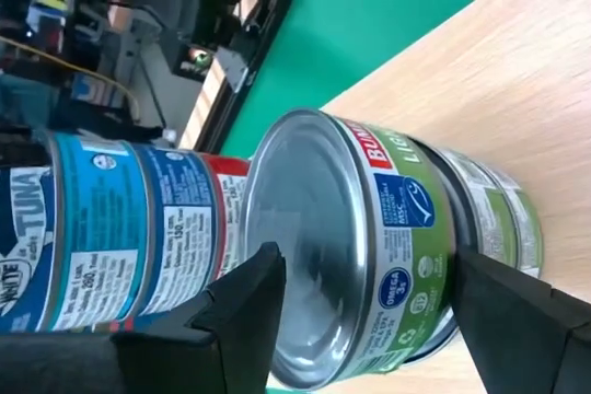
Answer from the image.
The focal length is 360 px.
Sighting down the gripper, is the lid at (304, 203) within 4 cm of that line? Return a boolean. True
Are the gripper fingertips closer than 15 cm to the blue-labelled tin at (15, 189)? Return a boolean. True
